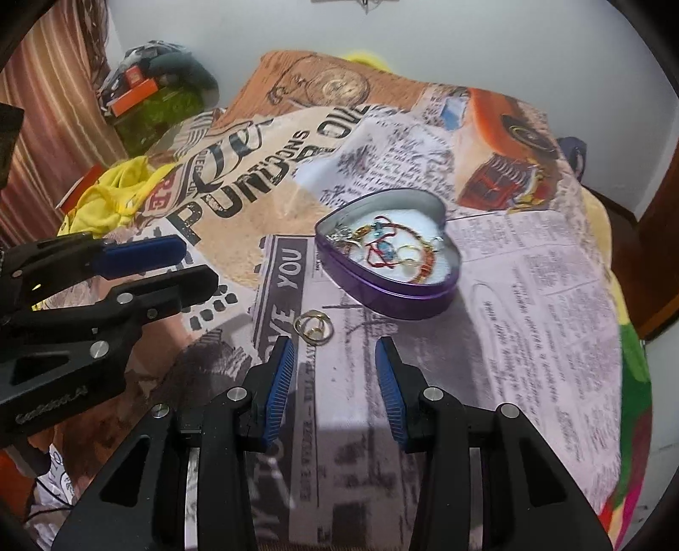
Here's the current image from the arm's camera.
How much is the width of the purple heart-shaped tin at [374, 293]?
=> About 0.089 metres
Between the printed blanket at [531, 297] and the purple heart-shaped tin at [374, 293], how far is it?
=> About 0.123 metres
